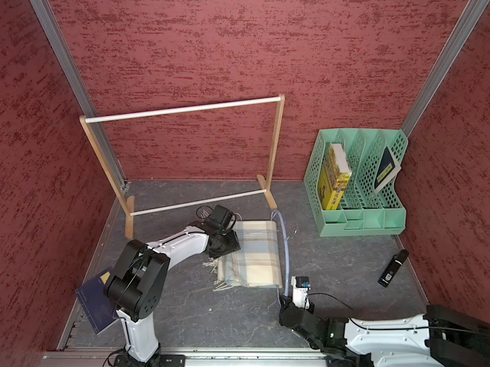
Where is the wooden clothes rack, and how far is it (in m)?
(131, 214), 1.082 m
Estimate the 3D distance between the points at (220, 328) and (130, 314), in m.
0.406
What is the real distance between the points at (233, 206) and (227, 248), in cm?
31.1
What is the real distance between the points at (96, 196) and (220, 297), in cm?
63.9
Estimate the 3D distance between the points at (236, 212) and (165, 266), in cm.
63.2
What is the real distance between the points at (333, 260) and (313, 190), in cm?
30.2
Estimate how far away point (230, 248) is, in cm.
85.8
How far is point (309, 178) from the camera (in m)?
1.163
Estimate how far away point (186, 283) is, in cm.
92.3
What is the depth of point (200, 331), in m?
0.823
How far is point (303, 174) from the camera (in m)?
1.229
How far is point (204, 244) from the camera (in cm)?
67.3
